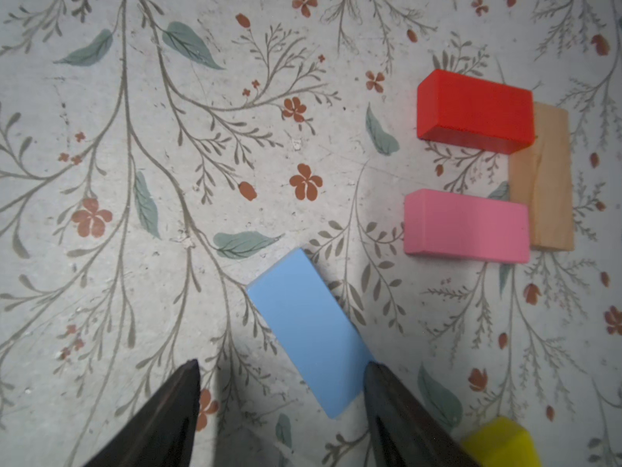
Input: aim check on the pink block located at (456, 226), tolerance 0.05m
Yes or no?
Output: No.
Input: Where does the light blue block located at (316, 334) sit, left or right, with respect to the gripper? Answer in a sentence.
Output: To grasp the light blue block located at (316, 334), the jaws have to slide right.
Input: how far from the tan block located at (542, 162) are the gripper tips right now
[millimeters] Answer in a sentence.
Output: The gap from the gripper tips to the tan block located at (542, 162) is around 168mm.
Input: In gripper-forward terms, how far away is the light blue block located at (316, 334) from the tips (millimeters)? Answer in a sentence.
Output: To be level with the light blue block located at (316, 334), the gripper must still advance 14mm.
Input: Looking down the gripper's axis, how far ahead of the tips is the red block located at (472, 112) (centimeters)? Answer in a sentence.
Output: Only counting the approach direction, the red block located at (472, 112) is forward of the fingertip plane by 8.4cm.
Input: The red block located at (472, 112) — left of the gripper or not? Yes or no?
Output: No.
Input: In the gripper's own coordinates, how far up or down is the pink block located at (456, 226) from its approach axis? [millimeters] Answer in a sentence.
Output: The up/down move of the end effector in its own frame that lines it up with the pink block located at (456, 226) is 33mm up.
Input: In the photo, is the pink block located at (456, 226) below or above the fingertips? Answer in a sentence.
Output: The pink block located at (456, 226) appears above the fingertips in the photo.
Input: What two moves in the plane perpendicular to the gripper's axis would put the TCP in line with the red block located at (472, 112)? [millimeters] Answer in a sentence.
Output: In gripper coordinates, pointing the fingers straight at the red block located at (472, 112) calls for a shift of 95mm right and 78mm up.
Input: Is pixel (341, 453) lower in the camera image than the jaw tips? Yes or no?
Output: Yes.
